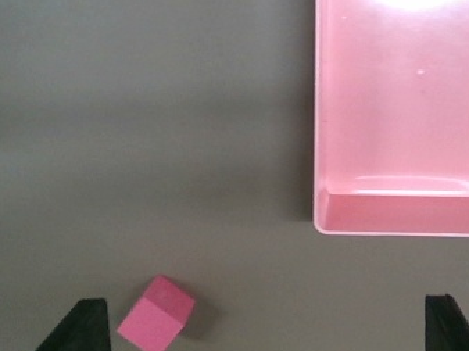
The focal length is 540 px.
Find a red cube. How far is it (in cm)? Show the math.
Position in the image: (157, 315)
Edge pixels: (137, 301), (180, 333)
Size in pixels = sqrt((180 - 137)^2 + (333 - 301)^2) = 54 px
Actual size: about 6.3 cm
Depth = focal length * actual size / size in pixels = 540 * 6.3 / 54 = 63.0 cm
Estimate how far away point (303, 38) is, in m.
0.632
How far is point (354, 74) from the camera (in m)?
0.637
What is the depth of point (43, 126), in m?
0.668
